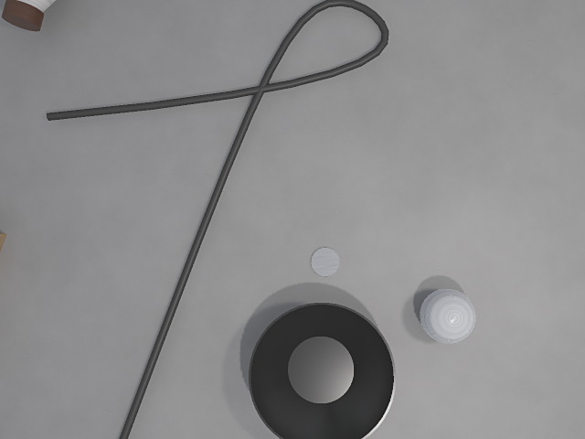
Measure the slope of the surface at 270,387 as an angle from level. Roughly 45 degrees.
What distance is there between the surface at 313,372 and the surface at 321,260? Roughly 9 centimeters.
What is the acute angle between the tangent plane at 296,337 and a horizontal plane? Roughly 43 degrees.
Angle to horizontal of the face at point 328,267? Roughly 0 degrees.
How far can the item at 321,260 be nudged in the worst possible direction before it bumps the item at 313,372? Roughly 4 centimeters.
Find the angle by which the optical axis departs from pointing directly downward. Roughly 5 degrees.
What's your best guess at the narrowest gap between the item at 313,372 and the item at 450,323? Roughly 3 centimeters.
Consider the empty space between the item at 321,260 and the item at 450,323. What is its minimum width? Roughly 7 centimeters.
